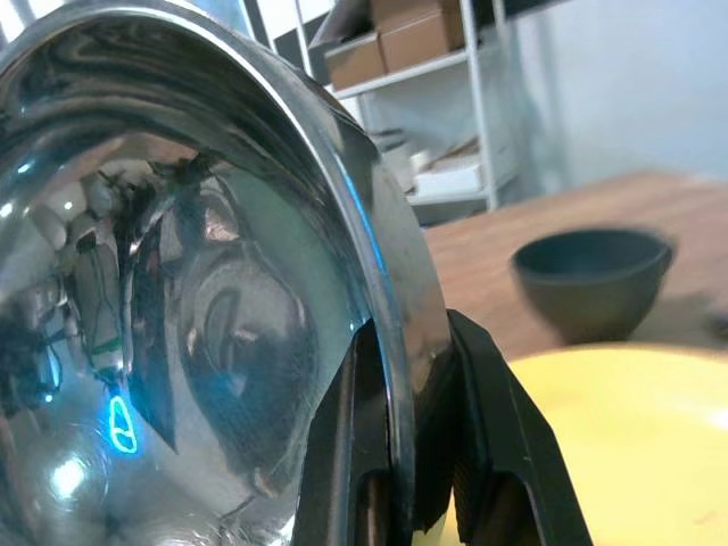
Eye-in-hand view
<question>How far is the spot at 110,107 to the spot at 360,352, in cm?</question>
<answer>9.8 centimetres</answer>
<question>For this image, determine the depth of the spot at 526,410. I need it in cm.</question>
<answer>6.9 centimetres</answer>
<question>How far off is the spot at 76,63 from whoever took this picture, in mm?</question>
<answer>100 millimetres</answer>
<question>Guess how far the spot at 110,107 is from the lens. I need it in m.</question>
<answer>0.121 metres</answer>
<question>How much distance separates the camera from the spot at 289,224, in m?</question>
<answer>0.120 metres</answer>
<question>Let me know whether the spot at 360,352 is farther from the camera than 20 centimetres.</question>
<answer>No</answer>
